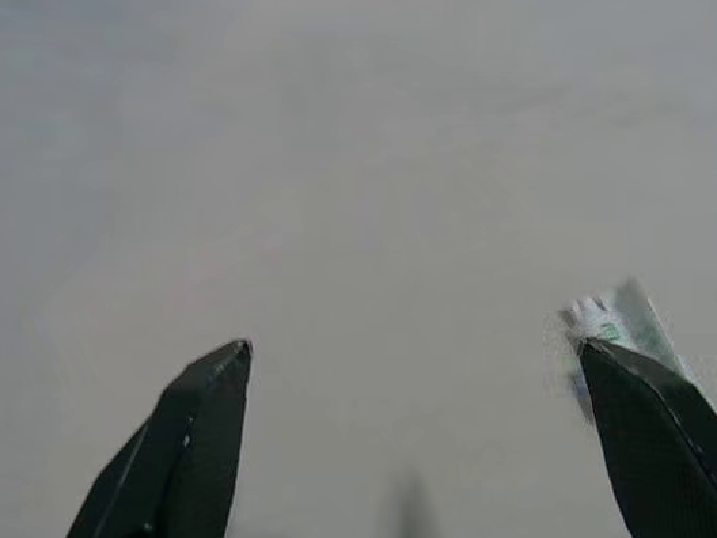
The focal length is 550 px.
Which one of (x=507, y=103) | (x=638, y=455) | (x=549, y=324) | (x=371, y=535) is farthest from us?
(x=507, y=103)

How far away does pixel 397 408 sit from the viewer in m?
0.218

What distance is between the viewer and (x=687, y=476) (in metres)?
0.070

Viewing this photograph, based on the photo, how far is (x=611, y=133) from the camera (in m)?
0.325

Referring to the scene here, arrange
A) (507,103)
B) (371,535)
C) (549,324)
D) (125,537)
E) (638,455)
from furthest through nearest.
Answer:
(507,103) > (549,324) > (371,535) > (638,455) > (125,537)

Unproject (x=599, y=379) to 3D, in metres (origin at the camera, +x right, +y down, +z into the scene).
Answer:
(0.044, 0.020, 0.098)

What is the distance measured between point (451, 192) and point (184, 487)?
0.253 metres

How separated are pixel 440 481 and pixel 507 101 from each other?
0.252 meters

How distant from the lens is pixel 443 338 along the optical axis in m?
0.240

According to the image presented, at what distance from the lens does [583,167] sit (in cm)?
30.7

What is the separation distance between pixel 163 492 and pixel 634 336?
8.34 inches

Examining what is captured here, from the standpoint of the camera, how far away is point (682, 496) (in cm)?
7.1

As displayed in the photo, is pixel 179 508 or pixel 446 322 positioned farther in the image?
pixel 446 322

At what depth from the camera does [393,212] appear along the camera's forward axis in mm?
296

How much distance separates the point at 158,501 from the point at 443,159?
0.283m

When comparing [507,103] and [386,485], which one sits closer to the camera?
[386,485]

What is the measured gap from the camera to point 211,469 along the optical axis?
0.081 metres

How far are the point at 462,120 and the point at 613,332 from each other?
0.565 ft

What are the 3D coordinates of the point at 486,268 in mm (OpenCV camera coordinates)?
(62, 0, 264)

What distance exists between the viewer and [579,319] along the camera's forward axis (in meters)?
0.240

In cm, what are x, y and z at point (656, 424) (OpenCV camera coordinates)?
(4.3, 2.2, 7.7)

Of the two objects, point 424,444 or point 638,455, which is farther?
point 424,444

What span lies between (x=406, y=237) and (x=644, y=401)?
0.206 m
